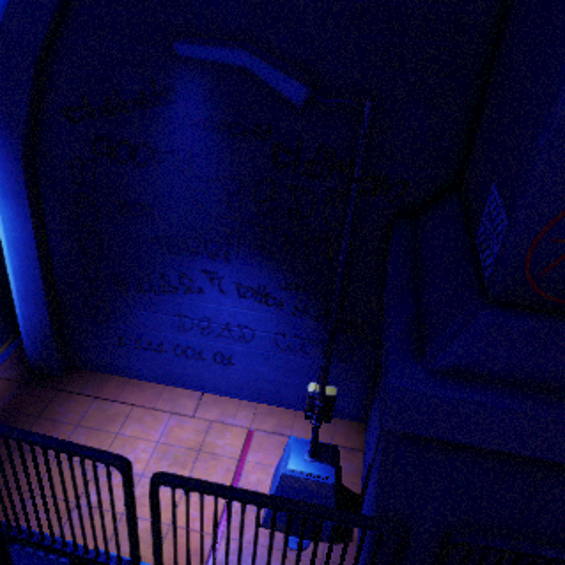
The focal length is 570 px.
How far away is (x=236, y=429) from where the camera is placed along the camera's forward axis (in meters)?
9.44

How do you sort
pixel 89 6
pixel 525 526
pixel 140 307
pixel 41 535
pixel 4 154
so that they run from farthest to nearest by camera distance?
pixel 140 307 → pixel 4 154 → pixel 89 6 → pixel 41 535 → pixel 525 526

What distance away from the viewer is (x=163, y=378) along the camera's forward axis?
33.3 ft

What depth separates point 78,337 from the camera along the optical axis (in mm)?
10014

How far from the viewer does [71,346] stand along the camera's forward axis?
10.2 metres

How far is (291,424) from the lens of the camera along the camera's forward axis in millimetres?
9662

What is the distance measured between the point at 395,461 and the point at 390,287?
5.98 ft

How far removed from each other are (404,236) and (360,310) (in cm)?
186

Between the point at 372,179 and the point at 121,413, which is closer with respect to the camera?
the point at 372,179

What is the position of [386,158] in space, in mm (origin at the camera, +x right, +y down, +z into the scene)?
(1335, -1593, 7493)

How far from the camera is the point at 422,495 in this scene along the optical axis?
565 cm

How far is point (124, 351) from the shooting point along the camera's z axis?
9.99 meters

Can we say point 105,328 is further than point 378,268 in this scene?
Yes

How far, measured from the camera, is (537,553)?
4.76 m

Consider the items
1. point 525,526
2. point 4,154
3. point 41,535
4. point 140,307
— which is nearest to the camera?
point 525,526

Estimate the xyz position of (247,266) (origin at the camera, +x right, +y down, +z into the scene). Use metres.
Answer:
(-0.56, -0.23, 8.67)

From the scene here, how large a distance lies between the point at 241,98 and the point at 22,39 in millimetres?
2869

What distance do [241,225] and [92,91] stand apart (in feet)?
8.92

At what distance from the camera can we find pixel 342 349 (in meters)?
9.13

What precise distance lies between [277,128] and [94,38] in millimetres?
2613

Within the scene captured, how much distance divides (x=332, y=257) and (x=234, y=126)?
230cm

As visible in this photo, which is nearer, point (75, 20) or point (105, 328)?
point (75, 20)

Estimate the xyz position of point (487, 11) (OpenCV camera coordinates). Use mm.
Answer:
(2248, -2975, 6506)
